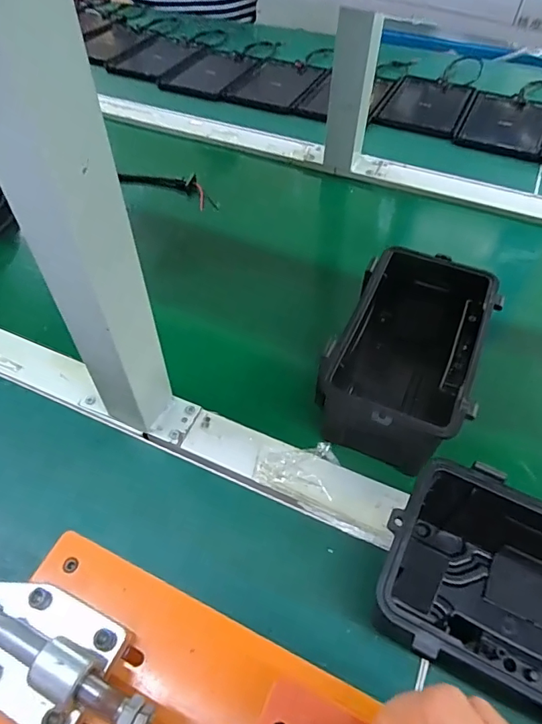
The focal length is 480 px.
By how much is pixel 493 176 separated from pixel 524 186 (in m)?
0.041

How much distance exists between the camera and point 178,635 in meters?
0.241

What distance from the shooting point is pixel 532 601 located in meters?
0.314

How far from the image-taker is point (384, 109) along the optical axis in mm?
703

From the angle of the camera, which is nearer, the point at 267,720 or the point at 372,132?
the point at 267,720

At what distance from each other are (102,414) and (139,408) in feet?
0.182

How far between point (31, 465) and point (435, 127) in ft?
2.176

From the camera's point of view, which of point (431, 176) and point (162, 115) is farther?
point (162, 115)

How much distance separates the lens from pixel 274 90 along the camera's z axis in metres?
0.758

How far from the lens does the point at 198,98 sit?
0.768 meters

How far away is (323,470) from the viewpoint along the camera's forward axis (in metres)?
0.375

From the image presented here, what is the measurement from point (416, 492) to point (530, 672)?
0.100 m

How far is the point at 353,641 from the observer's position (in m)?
0.305

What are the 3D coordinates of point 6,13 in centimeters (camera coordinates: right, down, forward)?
(-9.1, -11.9, 16.5)

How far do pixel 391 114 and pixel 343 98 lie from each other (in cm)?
16.4

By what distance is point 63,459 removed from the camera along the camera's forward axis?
1.270 ft

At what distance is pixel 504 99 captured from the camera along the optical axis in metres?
0.728

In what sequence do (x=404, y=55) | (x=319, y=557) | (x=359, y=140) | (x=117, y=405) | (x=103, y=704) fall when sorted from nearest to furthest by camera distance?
(x=103, y=704) < (x=319, y=557) < (x=117, y=405) < (x=359, y=140) < (x=404, y=55)

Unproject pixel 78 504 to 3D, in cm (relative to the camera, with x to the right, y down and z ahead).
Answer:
(-14.8, 11.0, 37.2)

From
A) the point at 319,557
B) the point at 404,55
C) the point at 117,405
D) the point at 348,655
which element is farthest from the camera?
the point at 404,55

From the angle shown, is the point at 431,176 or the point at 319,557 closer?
the point at 319,557

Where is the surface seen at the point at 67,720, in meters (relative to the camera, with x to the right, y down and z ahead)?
(-0.088, 0.156, 0.210)

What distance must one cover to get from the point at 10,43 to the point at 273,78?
71.0cm
